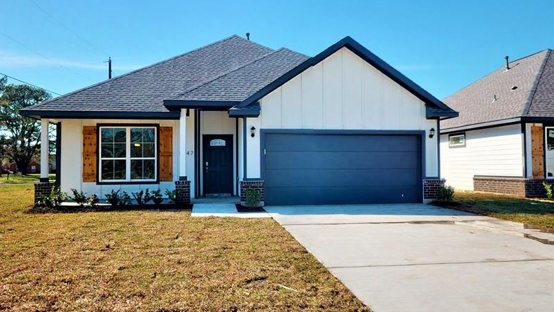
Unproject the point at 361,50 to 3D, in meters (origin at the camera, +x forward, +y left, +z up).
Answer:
(11.18, -2.46, 3.06)

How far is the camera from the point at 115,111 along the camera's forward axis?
1138 centimetres

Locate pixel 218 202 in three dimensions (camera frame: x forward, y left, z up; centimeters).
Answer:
(1156, 175, -138)

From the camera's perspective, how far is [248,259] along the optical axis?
17.3ft

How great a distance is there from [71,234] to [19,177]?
146ft

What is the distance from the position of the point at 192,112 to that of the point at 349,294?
9716 mm

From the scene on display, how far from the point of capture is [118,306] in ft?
12.0

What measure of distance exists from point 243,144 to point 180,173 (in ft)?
6.66

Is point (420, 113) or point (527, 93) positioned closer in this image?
point (420, 113)

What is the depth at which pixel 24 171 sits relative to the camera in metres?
49.5

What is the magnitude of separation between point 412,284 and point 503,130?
1259 centimetres

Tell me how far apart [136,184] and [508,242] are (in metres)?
10.1

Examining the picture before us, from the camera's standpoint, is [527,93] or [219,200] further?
[527,93]

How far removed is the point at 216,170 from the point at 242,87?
295 cm

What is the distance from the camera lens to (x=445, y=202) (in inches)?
455

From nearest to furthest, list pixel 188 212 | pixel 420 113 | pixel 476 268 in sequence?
pixel 476 268 < pixel 188 212 < pixel 420 113

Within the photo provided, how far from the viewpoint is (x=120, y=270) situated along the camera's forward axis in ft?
15.6

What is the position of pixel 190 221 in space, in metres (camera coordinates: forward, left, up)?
(8.31, 1.86, -1.41)

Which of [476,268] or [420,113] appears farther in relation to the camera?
[420,113]

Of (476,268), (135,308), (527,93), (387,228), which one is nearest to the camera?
(135,308)

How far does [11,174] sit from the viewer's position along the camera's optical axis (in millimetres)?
55518

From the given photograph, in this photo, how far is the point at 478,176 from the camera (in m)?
16.1

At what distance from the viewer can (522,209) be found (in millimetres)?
10499
